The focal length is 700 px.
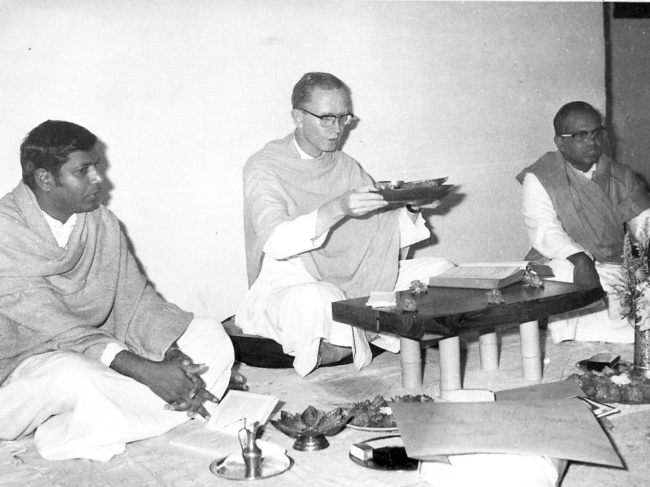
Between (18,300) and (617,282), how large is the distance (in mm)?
3650

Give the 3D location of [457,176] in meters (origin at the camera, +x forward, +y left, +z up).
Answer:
(6.18, -1.16, 0.59)

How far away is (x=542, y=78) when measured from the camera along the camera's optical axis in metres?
6.48

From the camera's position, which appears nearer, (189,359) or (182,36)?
(189,359)

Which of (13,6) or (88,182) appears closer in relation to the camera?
(88,182)

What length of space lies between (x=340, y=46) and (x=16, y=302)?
3170 mm

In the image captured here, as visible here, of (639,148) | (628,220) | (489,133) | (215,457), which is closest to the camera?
(215,457)

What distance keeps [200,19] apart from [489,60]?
2691mm

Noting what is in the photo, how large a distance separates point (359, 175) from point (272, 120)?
76 centimetres

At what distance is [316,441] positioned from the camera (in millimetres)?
2979

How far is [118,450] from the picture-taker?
3093 mm

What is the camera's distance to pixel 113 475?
2845mm

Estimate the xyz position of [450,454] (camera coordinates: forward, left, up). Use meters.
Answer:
(2.39, -0.43, -0.72)

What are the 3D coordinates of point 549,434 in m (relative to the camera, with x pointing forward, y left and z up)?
(2.45, -0.78, -0.67)

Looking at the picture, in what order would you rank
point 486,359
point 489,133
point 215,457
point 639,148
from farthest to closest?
point 639,148, point 489,133, point 486,359, point 215,457

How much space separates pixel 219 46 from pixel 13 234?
2139 mm

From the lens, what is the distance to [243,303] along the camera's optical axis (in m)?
4.67

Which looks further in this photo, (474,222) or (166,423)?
(474,222)

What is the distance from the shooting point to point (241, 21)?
16.2 ft

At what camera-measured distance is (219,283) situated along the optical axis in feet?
16.8

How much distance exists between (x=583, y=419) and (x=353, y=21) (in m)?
3.82

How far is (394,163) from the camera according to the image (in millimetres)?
5848

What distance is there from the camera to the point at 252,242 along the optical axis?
15.4 ft
